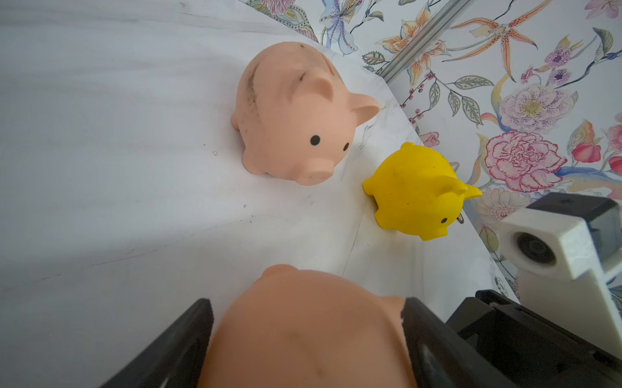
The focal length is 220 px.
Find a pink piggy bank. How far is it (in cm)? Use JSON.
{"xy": [296, 117], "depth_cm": 15.2}
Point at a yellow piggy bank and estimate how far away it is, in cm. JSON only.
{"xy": [415, 188], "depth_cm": 25.3}
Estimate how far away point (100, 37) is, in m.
0.18
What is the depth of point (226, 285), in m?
0.15
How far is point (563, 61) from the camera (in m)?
0.48
